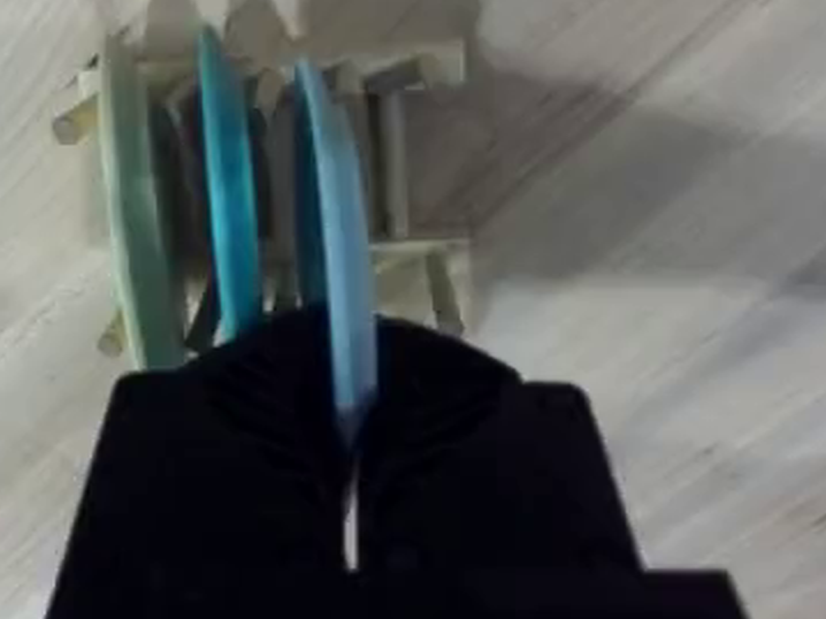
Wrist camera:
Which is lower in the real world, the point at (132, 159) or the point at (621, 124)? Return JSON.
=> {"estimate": "point at (621, 124)"}
